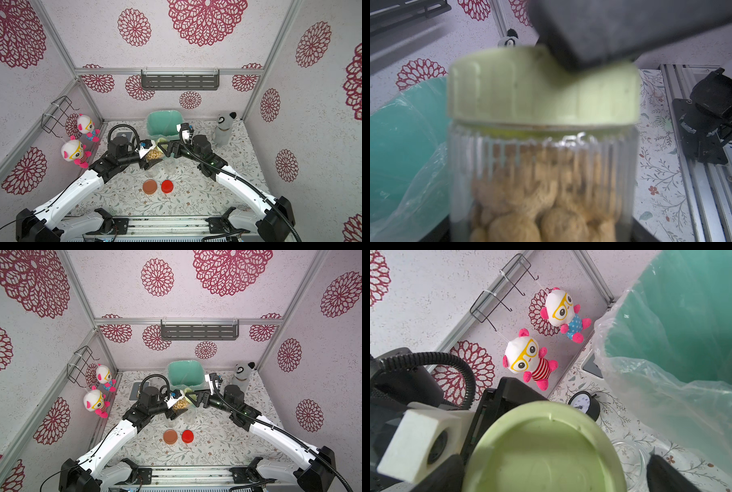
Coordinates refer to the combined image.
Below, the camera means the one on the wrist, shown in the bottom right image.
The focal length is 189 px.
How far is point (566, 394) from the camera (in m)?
0.646
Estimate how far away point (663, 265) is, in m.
0.265
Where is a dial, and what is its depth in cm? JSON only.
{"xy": [582, 398], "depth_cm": 53.4}
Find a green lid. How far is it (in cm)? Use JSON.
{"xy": [544, 471], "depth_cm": 8.9}
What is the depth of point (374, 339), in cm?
50.9
